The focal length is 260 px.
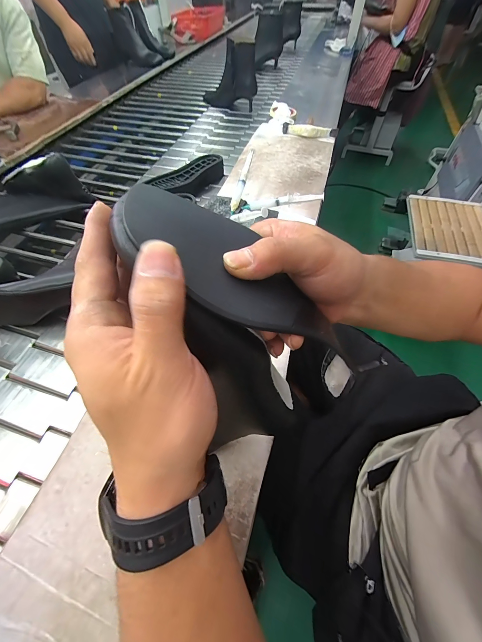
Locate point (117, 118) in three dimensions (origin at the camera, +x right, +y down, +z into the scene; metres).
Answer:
(-0.522, -0.852, 1.085)

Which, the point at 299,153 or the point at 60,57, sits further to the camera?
the point at 60,57

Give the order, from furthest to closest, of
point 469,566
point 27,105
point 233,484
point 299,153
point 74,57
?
1. point 74,57
2. point 27,105
3. point 299,153
4. point 233,484
5. point 469,566

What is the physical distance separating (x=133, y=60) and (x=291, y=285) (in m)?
2.037

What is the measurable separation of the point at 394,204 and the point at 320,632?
7.015ft

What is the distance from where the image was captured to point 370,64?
66.36 inches

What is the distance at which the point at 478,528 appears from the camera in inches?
8.54

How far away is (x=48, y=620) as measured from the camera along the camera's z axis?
24.1 cm

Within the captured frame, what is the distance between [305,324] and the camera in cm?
16.4

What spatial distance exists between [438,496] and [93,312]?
14.25 inches

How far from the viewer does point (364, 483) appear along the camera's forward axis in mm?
367

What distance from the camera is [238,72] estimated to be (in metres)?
0.988

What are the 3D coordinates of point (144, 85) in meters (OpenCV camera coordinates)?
(-0.495, -1.218, 1.329)

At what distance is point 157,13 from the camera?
161.0 centimetres

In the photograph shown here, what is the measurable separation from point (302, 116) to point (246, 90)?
26.4 centimetres

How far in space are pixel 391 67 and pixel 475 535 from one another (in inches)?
93.28

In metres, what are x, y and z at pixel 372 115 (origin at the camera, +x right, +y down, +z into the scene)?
(1.036, -1.623, 2.029)

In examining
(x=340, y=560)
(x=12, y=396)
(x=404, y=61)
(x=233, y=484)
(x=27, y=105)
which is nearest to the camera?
(x=233, y=484)

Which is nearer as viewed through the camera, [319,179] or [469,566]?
[469,566]

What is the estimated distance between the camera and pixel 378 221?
1758 millimetres

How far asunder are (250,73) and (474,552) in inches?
55.85

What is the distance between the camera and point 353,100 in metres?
1.896

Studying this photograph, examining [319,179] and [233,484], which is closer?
[233,484]
